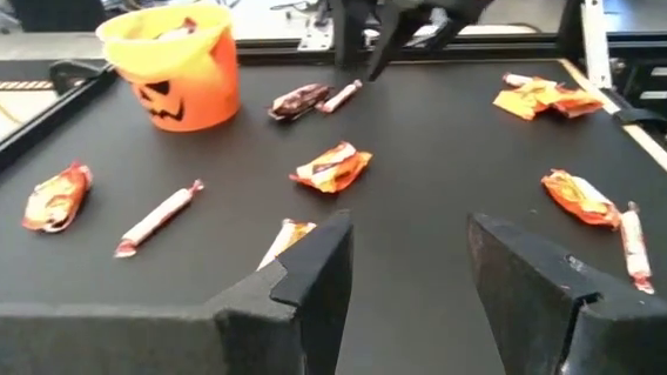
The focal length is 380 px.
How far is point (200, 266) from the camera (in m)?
0.30
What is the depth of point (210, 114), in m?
0.46
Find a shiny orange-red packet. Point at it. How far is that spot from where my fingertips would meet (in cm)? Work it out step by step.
Where the fingertips would meet: pixel (410, 233), depth ≈ 11.0 cm
Shiny orange-red packet: pixel (55, 200), depth ≈ 33.7 cm
Forward = object depth − fingertip depth = 33.7 − 11.0 = 22.7 cm
Right of the fingertips ≈ -29.6 cm
Down from the fingertips ≈ 1.1 cm
Distance = √(forward² + right² + down²) = √(22.7² + (-29.6)² + 1.1²) = 37.3 cm
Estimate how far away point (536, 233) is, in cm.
32.1
